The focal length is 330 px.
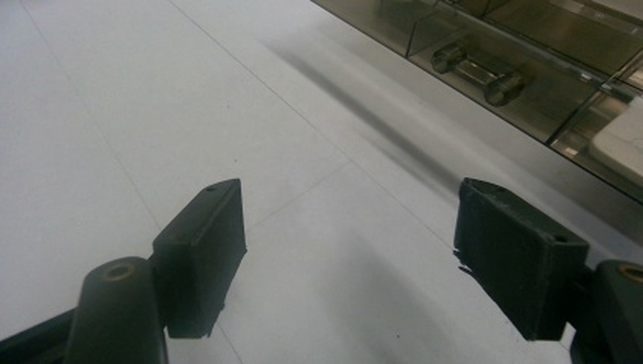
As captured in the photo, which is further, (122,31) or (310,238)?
(122,31)

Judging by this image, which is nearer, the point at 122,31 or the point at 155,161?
the point at 155,161

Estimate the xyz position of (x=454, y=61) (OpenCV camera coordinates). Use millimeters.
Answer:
(54, -49, 133)

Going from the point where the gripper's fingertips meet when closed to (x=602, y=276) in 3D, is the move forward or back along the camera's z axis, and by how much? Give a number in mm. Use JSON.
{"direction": "back", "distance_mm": 53}

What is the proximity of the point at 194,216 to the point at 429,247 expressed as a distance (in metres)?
0.11

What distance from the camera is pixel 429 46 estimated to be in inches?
5.71

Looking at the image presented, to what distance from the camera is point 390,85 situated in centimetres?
20.7

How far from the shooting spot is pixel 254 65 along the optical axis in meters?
0.22

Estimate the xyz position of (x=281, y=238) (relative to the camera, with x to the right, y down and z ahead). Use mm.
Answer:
(-18, 26, 149)

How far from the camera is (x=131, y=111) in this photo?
0.19 metres

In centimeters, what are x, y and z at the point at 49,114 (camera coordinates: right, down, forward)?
(-15.8, -3.9, 19.0)

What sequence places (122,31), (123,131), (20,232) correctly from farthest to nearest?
(122,31)
(123,131)
(20,232)

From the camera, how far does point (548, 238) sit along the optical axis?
6.3 cm

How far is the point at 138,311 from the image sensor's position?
5.3 cm

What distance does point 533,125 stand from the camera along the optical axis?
0.13 metres

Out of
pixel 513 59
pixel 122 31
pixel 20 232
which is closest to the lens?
pixel 513 59

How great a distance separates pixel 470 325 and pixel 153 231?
0.14 meters

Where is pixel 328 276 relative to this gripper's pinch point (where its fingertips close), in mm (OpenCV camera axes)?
(-6, 34, 27)

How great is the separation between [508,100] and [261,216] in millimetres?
114

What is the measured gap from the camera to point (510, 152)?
0.588 feet

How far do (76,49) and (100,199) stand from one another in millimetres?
135

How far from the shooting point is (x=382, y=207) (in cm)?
15.9

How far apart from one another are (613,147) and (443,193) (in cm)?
6.6

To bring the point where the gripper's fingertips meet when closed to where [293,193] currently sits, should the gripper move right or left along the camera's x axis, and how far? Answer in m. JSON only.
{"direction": "left", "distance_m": 0.022}

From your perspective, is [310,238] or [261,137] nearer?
[310,238]

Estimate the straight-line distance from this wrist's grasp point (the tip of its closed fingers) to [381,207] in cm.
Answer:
5.1
